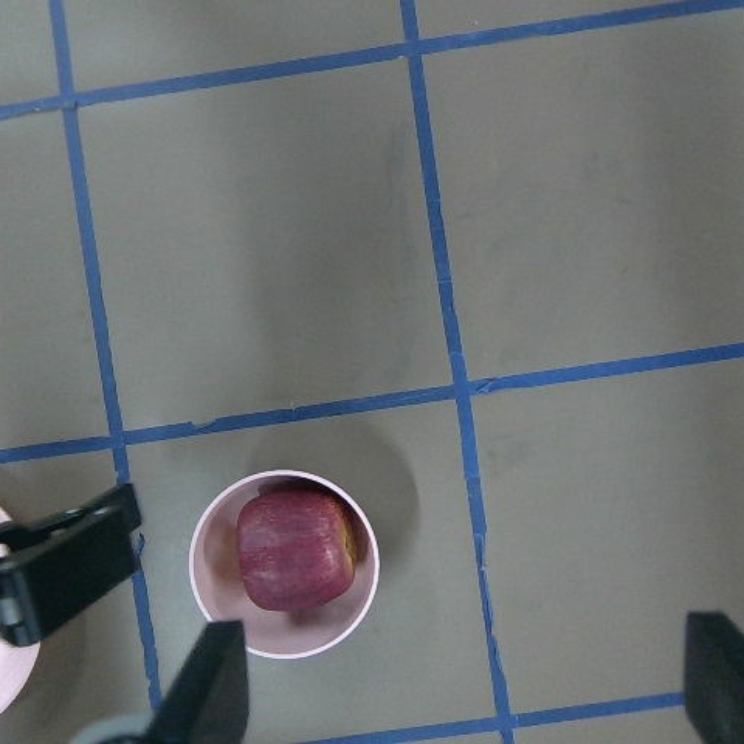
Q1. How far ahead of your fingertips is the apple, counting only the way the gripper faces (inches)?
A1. 10.6

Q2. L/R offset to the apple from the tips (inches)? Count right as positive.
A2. -3.2

